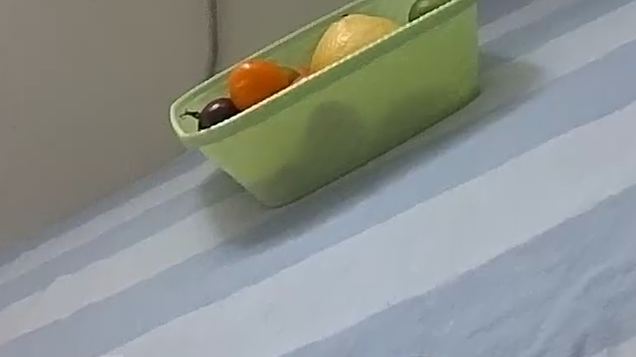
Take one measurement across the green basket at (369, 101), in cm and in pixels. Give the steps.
Real span ≈ 15.2 cm
Opposite edges: (213, 161), (476, 17)
Span in the image = sqrt((476 - 213)^2 + (161 - 17)^2) = 300 px
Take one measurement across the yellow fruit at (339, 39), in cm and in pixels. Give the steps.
Real span ≈ 4.2 cm
Opposite edges: (313, 53), (382, 17)
Span in the image = sqrt((382 - 313)^2 + (53 - 17)^2) = 78 px
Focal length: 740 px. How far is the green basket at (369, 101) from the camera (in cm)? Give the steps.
Depth = focal length * real span / span in the image = 740 * 15.2 / 300 = 37.5 cm
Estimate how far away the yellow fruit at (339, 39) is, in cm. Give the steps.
Depth = focal length * real span / span in the image = 740 * 4.2 / 78 = 39.8 cm
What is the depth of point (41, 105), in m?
0.616
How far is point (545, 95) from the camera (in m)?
0.335
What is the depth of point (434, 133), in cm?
36.7
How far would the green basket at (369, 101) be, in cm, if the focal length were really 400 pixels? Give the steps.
Depth = focal length * real span / span in the image = 400 * 15.2 / 300 = 20.3 cm
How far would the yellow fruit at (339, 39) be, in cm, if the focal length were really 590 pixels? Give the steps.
Depth = focal length * real span / span in the image = 590 * 4.2 / 78 = 31.8 cm
